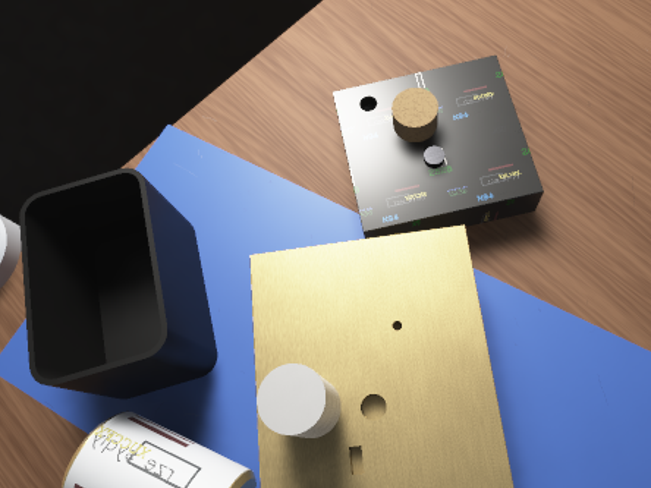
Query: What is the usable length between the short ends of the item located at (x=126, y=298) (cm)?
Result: 13.8
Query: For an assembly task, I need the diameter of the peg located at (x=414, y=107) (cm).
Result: 3.7
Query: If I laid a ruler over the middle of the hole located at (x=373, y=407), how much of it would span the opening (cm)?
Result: 1.7
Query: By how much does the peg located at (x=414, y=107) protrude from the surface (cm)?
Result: 2.3
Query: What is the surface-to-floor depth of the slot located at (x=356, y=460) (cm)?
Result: 0.9
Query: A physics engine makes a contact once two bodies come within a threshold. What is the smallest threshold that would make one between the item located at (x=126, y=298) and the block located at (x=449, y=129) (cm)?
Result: 14.3
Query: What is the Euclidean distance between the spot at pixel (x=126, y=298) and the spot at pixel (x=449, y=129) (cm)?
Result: 30.9
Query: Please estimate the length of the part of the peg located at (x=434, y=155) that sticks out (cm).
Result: 0.7
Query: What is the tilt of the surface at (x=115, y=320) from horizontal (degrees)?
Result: 0
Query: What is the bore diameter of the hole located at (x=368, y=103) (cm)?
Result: 1.5
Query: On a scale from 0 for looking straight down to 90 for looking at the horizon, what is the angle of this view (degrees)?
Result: 23
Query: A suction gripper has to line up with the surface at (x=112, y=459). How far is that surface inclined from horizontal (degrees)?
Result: 17
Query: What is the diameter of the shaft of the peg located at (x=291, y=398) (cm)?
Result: 4.0
